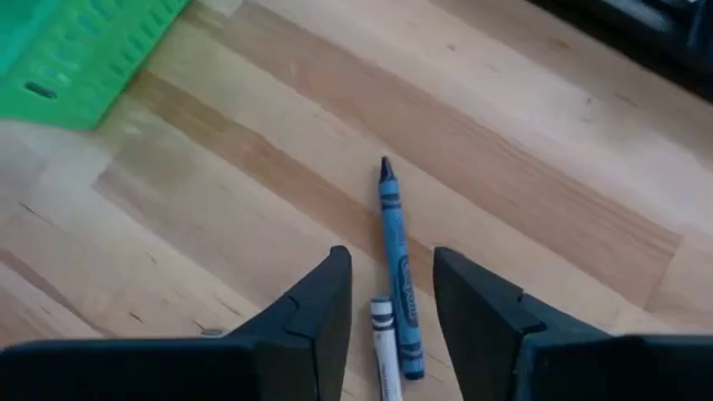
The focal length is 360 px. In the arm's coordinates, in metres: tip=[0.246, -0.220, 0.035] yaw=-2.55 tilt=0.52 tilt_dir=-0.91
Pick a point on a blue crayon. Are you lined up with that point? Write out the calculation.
Blue crayon: at (392, 216)
Going straight down, the gripper lands at: (392, 261)
Offset right in the image: about 0.001 m
Offset up in the image: about 0.019 m
Image right, in the arm's axes = (cos(yaw), sin(yaw)) = (cos(-2.55), sin(-2.55)) = (-0.830, -0.558)
Image up, in the arm's axes = (-sin(yaw), cos(yaw)) = (0.558, -0.830)
Move = offset right * image right + offset up * image up = 0.001 * (-0.830, -0.558) + 0.019 * (0.558, -0.830) = (0.010, -0.016) m
New position = tip + move = (0.246, -0.220) + (0.010, -0.016) = (0.256, -0.236) m
Distance to move = sqrt(0.010^2 + (-0.016)^2) = 0.019 m
Lined up (within 0.02 m)? 0.019 < 0.02, so yes
